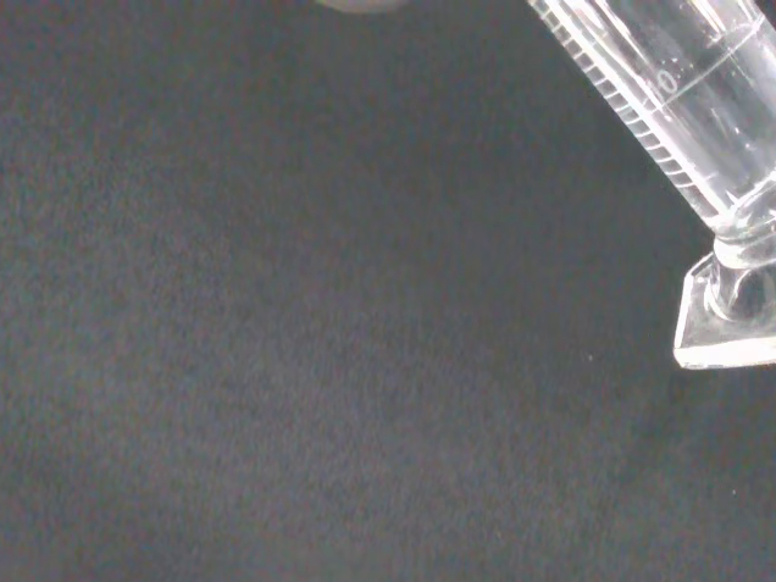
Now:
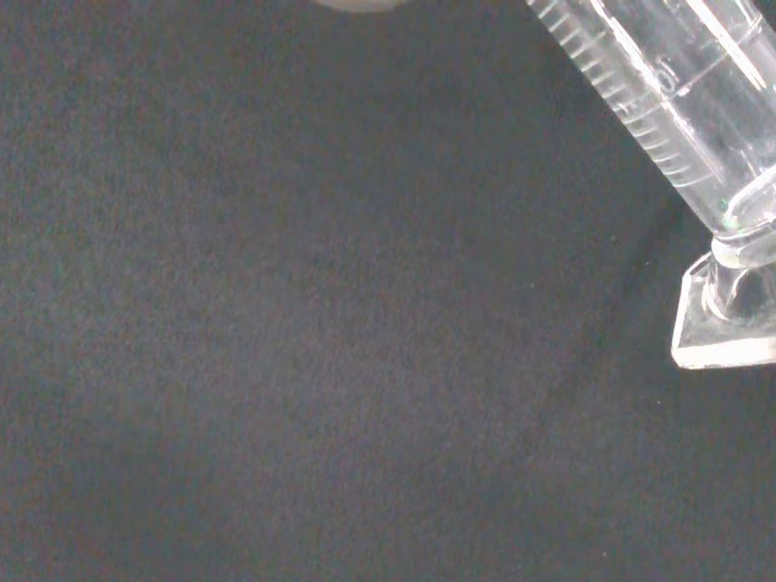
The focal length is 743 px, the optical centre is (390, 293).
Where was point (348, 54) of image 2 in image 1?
[397, 115]
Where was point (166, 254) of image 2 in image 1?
[203, 318]
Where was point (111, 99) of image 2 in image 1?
[157, 159]
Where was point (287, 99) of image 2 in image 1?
[333, 160]
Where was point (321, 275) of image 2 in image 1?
[363, 342]
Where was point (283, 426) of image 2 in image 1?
[318, 507]
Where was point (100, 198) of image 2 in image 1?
[140, 259]
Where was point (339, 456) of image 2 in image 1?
[378, 543]
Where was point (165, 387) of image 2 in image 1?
[195, 460]
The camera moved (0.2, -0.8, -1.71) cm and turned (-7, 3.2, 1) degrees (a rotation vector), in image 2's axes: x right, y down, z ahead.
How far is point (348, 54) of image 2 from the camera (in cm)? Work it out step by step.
Match in image 1: (397, 115)
Lens distortion: small
Without the rotation = (397, 115) rotated by (7, -3.2, -1) degrees = (351, 16)
Parallax in y = 16 − 54 = -38 px
Pixels from centre = 16 − 293 = -277 px
Depth = (focal length × move down − pixels from centre × move ahead) ÷ parallax = (743 × (-0.8) − (-277) × (-1.71)) ÷ (-38) = (-594.4 − 473.67) ÷ (-38) = -1068.07 ÷ (-38) = 28.1 cm
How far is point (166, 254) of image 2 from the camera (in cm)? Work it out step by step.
Match in image 1: (203, 318)
Lens distortion: small
Without the rotation = (203, 318) rotated by (7, -3.2, -1) degrees = (157, 230)
Parallax in y = 230 − 254 = -24 px
Pixels from centre = 230 − 293 = -63 px
Depth = (focal length × move down − pixels from centre × move ahead) ÷ parallax = (743 × (-0.8) − (-63) × (-1.71)) ÷ (-24) = (-594.4 − 107.73) ÷ (-24) = -702.13 ÷ (-24) = 29.3 cm
